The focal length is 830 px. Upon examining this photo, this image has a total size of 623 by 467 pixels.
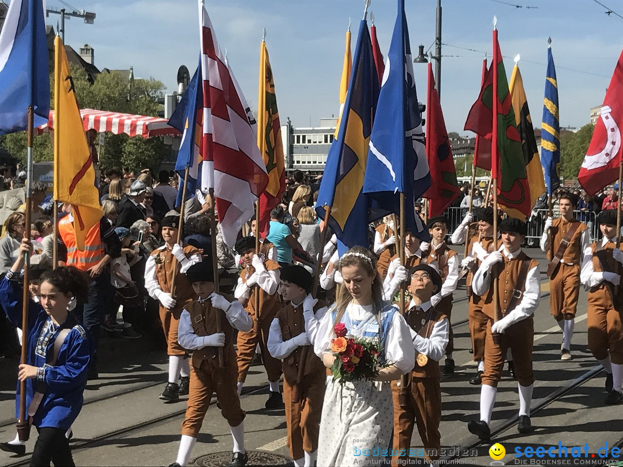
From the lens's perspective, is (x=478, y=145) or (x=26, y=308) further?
(x=478, y=145)

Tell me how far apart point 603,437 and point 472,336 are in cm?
210

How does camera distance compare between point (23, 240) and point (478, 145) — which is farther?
point (478, 145)

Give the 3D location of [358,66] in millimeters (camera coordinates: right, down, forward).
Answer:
(424, -1512, 7496)

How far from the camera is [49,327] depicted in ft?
18.2

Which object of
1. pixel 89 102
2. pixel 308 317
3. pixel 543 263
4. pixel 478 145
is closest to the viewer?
pixel 308 317

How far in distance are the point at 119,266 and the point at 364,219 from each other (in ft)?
14.0

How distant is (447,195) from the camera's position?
9.45 m

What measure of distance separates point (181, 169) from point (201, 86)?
119 cm

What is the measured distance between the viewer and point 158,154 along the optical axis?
50.4 metres

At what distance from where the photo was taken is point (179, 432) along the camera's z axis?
7.66m

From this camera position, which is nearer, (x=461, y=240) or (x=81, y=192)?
(x=81, y=192)

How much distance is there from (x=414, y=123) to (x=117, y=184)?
7.12m

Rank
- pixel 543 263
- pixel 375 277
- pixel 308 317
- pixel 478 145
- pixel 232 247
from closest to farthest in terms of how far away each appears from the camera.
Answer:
pixel 375 277 < pixel 308 317 < pixel 232 247 < pixel 478 145 < pixel 543 263

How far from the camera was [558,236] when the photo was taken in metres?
11.3

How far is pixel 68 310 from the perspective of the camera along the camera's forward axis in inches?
230

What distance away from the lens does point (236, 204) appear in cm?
743

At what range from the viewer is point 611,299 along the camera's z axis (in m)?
9.03

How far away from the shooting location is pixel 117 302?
36.7 ft

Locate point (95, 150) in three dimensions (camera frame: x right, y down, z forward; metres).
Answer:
(-3.78, -1.46, 14.53)

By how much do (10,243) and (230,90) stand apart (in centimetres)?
338

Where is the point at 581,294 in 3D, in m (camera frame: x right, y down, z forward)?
(5.40, 1.23, 16.61)

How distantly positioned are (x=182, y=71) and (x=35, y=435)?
13.1m
